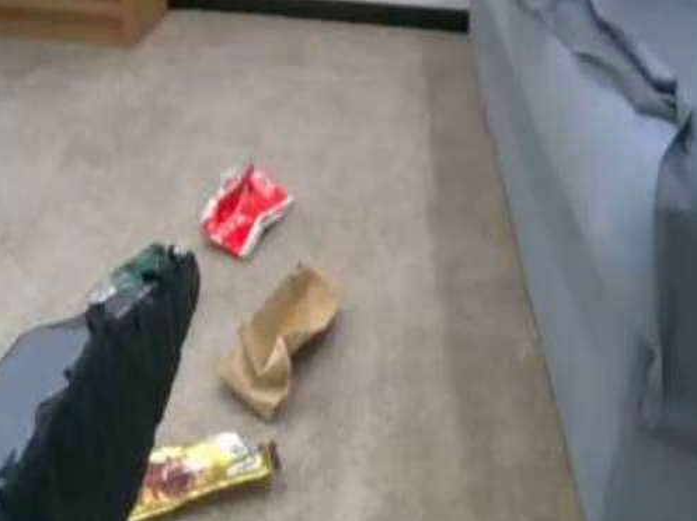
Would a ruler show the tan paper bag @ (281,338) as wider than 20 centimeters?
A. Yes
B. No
B.
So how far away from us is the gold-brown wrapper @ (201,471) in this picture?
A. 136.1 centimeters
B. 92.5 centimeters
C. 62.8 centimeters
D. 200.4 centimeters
C.
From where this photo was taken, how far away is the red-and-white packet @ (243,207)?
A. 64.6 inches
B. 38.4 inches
B.
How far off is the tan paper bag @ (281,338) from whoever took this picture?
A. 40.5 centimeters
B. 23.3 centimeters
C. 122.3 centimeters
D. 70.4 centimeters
D.
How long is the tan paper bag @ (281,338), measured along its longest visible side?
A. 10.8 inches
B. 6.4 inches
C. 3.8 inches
B.
